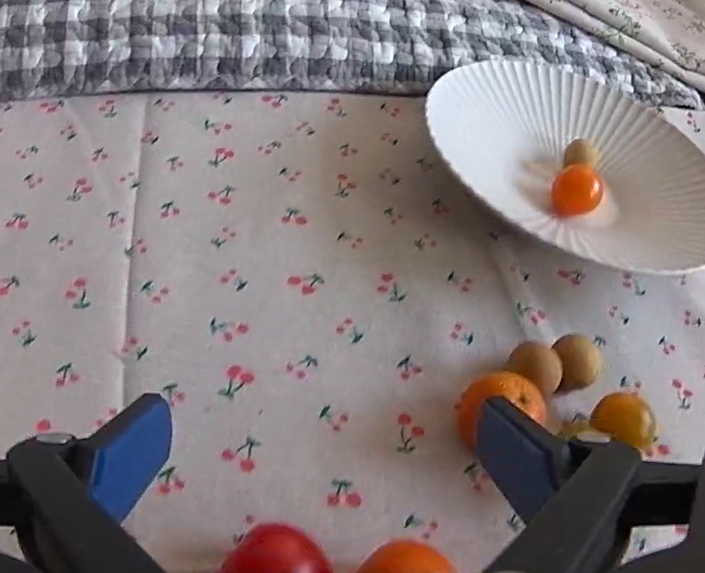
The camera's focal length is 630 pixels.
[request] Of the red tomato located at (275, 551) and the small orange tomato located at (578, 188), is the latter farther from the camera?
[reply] yes
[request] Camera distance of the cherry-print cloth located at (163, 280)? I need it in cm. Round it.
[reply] 30 centimetres
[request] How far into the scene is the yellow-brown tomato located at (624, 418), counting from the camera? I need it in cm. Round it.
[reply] 27 centimetres
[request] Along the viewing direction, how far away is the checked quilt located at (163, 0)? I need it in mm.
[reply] 404 millimetres
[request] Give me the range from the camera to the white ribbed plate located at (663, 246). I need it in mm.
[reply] 352 millimetres
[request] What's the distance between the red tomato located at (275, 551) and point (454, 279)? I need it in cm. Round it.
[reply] 18 centimetres
